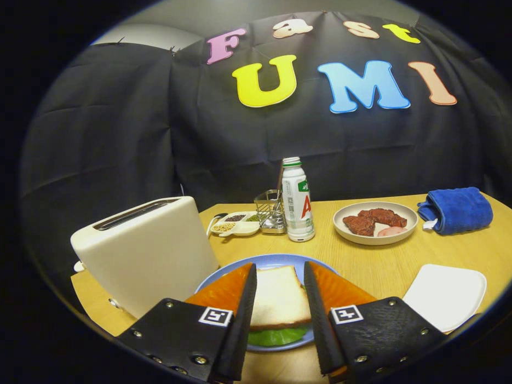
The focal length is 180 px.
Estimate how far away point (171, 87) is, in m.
0.719
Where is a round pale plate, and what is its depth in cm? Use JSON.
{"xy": [350, 210], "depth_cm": 45.2}
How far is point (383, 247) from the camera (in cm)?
27.5
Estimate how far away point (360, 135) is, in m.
0.585
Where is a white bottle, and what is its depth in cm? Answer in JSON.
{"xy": [294, 183], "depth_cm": 35.0}
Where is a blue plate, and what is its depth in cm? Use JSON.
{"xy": [268, 261], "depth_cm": 27.0}
